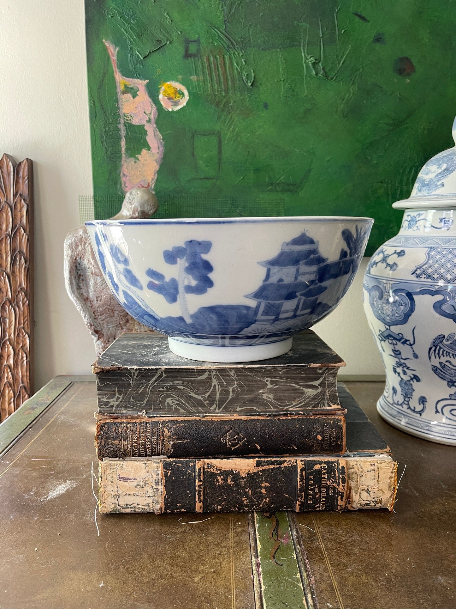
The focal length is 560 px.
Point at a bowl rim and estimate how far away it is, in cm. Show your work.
Position in the image: (230, 220)
Opposite edges: (84, 223), (371, 218)
Size in the image = √((371 - 84)² + (223 - 218)²) = 287 px
Physical size ≈ 26.0 cm
Depth = focal length · physical size / size in the image = 560 · 26.0 / 287 = 50.7 cm
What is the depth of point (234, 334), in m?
0.56
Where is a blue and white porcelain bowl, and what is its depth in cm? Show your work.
Position in the image: (229, 277)
Opposite edges: (105, 277), (353, 275)
Size in the image = √((353 - 105)² + (277 - 275)²) = 248 px
Physical size ≈ 23.7 cm
Depth = focal length · physical size / size in the image = 560 · 23.7 / 248 = 53.5 cm
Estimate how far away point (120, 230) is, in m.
0.53
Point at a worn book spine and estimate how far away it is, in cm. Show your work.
Position in the image: (247, 484)
Opposite edges: (101, 486), (395, 481)
Size in the image = √((395 - 101)² + (486 - 481)²) = 294 px
Physical size ≈ 29.9 cm
Depth = focal length · physical size / size in the image = 560 · 29.9 / 294 = 57.0 cm
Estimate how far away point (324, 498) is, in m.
0.57
